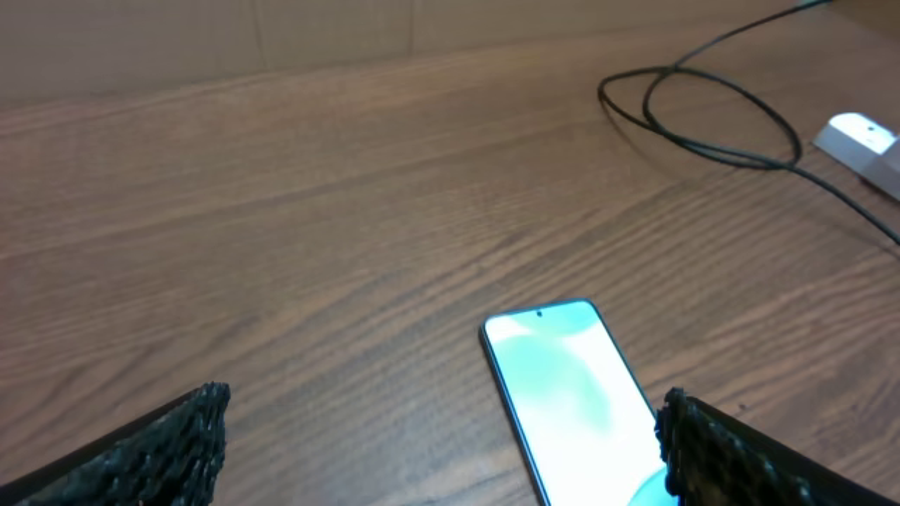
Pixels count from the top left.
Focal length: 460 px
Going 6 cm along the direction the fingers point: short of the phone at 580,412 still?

yes

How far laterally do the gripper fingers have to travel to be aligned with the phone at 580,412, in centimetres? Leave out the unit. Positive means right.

7

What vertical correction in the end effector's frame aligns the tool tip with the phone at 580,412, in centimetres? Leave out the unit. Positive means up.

-11

